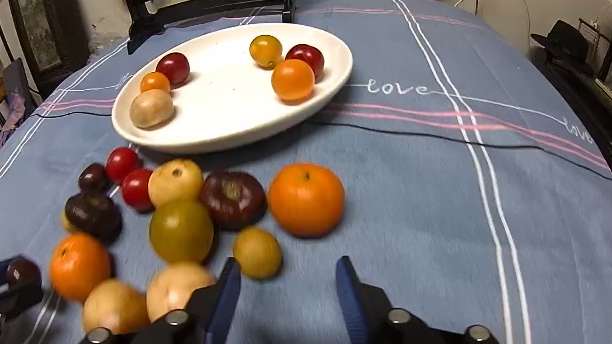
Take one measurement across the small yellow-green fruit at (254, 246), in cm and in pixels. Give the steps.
Actual span ≈ 2.9 cm
Endpoints: (245, 229), (271, 277)
Apparent span = √((271 − 245)² + (277 − 229)²) = 55 px
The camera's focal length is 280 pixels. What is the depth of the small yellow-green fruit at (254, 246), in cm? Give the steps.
Depth = focal length × actual span ÷ apparent span = 280 × 2.9 ÷ 55 = 14.8 cm
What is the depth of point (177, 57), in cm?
27.7
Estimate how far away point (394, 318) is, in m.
0.075
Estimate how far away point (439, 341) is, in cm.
6.7
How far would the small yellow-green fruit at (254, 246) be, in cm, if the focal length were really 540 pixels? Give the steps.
Depth = focal length × actual span ÷ apparent span = 540 × 2.9 ÷ 55 = 28.5 cm
